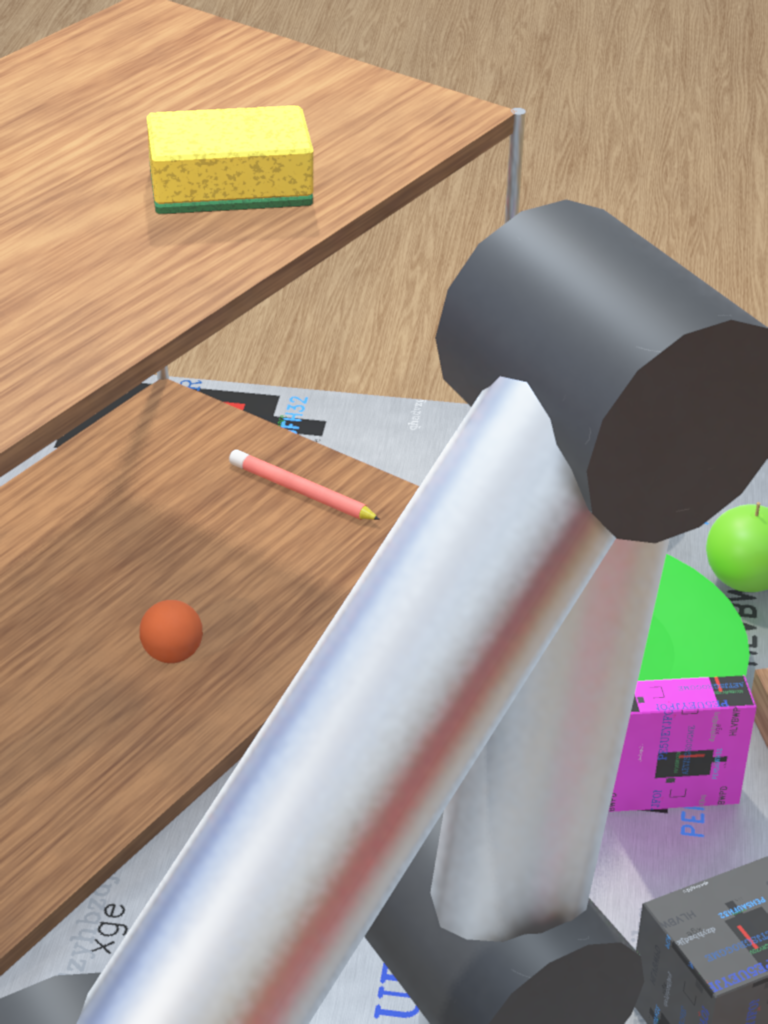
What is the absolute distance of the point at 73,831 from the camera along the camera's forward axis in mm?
1145

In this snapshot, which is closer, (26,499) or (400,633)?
(400,633)

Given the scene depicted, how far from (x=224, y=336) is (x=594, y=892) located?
5.590 ft

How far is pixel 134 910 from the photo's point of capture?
1.115 metres

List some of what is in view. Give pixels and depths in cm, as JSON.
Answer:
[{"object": "ball", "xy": [171, 631], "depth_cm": 123.6}, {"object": "sponge", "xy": [230, 160], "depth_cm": 108.1}]

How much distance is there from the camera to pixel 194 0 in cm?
365.9

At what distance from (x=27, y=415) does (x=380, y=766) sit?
0.349m

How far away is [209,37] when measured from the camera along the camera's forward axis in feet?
4.212

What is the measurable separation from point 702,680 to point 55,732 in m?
0.388

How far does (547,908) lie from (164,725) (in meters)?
0.442

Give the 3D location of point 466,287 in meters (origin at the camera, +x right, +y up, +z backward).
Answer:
(0.030, 0.080, -0.716)

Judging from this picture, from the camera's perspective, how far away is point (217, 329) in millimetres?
1023

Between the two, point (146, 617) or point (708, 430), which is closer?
point (708, 430)

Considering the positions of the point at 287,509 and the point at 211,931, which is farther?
the point at 287,509

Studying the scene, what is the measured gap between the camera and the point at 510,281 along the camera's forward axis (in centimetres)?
70.3

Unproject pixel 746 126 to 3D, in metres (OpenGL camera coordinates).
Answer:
(0.595, 0.633, -3.286)

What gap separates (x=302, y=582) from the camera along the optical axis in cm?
132.9

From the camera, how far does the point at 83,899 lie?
1.119 metres
